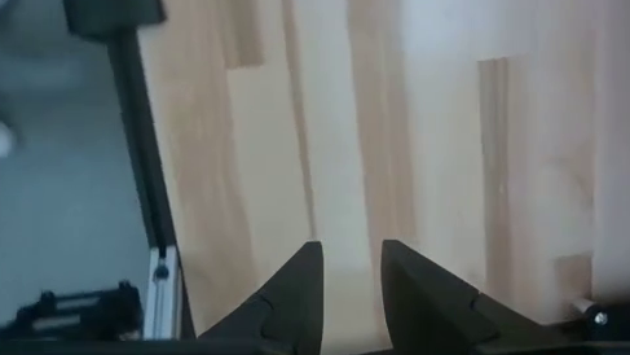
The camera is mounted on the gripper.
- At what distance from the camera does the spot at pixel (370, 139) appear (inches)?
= 12.2
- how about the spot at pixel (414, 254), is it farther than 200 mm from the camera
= no
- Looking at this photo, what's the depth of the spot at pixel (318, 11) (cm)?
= 29.0
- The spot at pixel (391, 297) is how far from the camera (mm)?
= 94
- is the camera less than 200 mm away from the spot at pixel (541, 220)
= no
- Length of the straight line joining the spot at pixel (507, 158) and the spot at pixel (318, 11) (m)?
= 0.177
